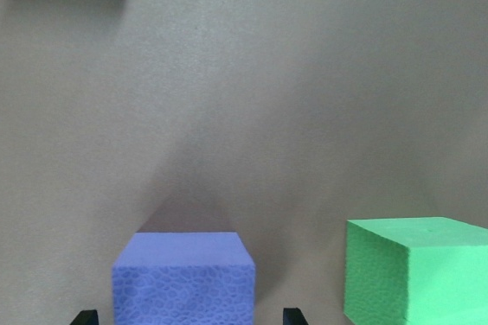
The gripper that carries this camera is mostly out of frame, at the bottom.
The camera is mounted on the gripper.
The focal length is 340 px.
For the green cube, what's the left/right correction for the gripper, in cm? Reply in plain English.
The lateral shift required before the jaws line up with the green cube is 10.0 centimetres right.
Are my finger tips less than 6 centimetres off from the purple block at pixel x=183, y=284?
Yes.
